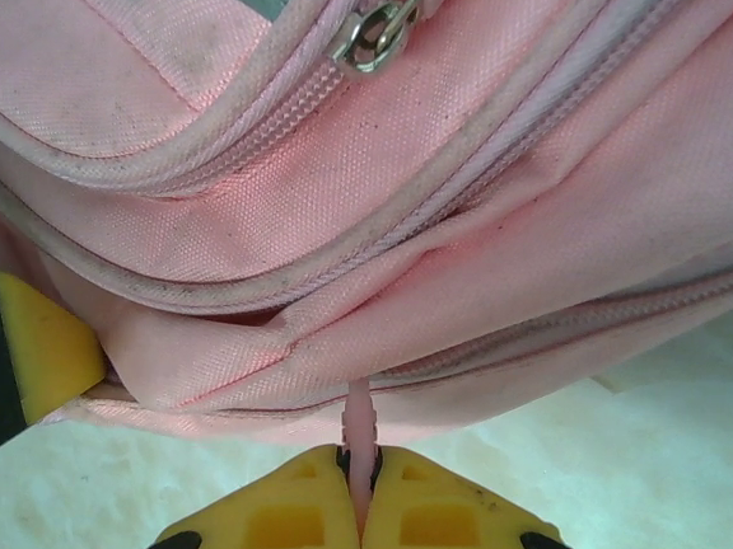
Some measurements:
point (x=698, y=402) camera distance (cm): 14
depth of point (x=731, y=470) (cm): 13
farther from lens, point (x=92, y=369) or point (x=416, y=514): point (x=92, y=369)
more distant of point (x=474, y=544) / point (x=101, y=343): point (x=101, y=343)
point (x=36, y=486) observed depth (cm): 23
point (x=698, y=402) → point (x=101, y=343) length (cm): 17
